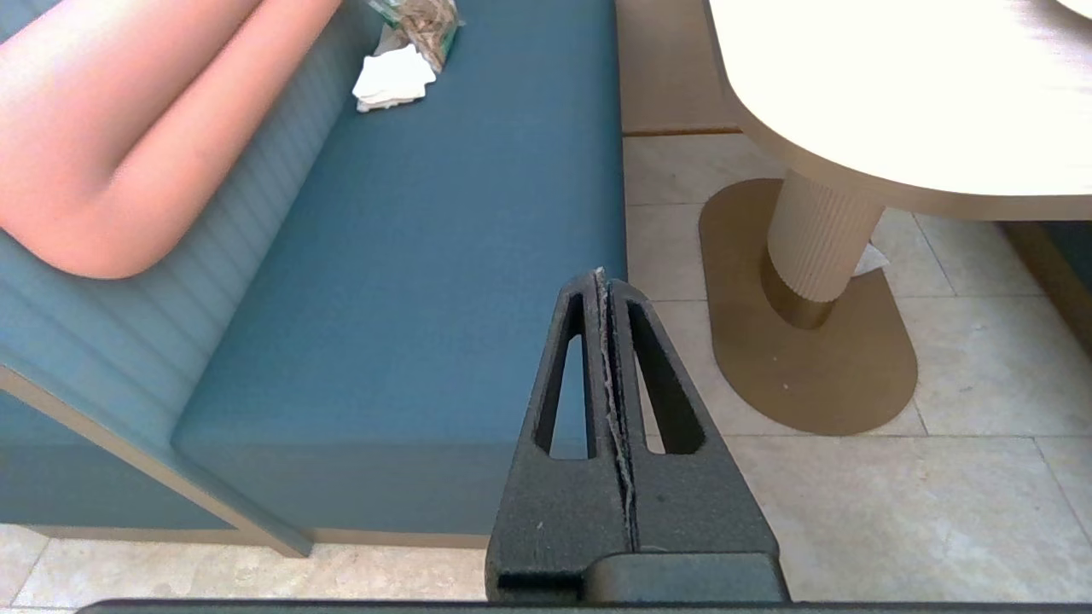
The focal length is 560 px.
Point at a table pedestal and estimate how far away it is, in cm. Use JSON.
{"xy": [813, 350], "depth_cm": 106.2}
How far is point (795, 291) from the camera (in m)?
1.057
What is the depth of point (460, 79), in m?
0.986
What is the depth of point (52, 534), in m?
0.964
